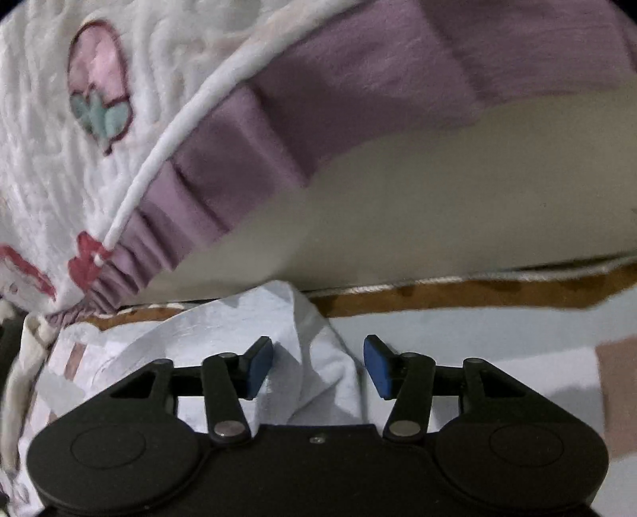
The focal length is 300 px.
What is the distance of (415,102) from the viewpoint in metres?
0.07

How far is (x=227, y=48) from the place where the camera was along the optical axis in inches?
2.97

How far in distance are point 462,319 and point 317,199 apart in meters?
0.10

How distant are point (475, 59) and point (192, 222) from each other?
0.459ft

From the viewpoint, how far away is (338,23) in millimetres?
62

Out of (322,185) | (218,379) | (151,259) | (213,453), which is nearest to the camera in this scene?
(213,453)

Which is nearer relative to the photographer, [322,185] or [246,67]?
[246,67]

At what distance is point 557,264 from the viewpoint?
140 millimetres

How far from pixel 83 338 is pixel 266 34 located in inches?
19.20

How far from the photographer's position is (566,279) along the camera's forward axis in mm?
133

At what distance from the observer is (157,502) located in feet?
0.11

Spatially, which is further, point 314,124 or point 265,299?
point 265,299

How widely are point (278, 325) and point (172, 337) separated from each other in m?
0.08

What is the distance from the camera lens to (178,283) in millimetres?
233

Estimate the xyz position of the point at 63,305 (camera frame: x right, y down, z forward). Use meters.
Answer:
(-0.483, 0.056, 0.408)

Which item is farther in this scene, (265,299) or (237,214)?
(265,299)

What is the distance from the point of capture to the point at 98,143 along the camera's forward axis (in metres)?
0.13

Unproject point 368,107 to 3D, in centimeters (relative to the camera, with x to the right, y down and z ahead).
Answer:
(1.6, -5.2, 8.1)

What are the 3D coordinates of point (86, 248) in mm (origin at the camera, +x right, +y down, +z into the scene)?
(-220, -26, 219)

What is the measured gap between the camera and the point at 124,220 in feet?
0.56

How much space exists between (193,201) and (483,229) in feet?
0.47

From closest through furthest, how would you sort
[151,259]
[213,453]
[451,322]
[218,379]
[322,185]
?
[213,453], [218,379], [322,185], [451,322], [151,259]

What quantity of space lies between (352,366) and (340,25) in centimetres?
14.8
